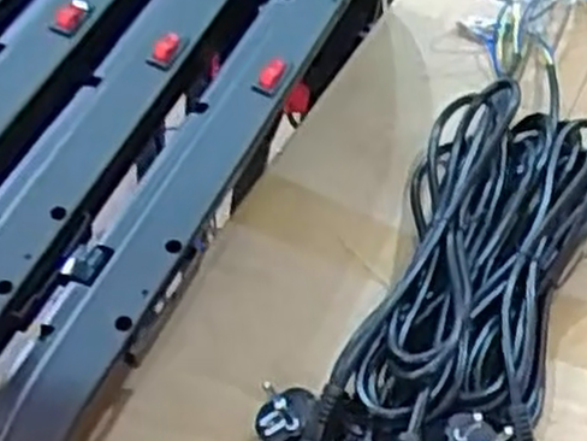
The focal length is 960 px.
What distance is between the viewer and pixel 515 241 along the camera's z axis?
1.970 ft

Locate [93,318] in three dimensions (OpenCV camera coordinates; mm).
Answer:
(-97, 50, 506)

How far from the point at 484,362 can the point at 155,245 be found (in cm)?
20.1

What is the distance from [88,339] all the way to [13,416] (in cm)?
5.2

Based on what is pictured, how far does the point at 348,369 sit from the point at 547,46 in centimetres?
33.6

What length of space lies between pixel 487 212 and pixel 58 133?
0.262 metres

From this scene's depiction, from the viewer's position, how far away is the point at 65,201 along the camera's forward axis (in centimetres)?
56.0

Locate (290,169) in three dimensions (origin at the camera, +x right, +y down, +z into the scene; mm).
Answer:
(0, -36, 699)

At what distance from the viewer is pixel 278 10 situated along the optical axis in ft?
2.102

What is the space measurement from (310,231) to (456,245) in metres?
0.123

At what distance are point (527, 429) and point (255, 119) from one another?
240mm

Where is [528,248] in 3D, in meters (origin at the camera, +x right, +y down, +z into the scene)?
(0.146, 0.017, 0.582)

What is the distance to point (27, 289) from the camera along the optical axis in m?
0.535

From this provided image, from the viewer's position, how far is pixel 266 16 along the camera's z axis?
2.102 ft

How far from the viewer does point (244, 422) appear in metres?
0.572

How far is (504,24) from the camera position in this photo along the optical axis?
29.18 inches

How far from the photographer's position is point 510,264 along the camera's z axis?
581 mm

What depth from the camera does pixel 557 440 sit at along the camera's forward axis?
539 mm
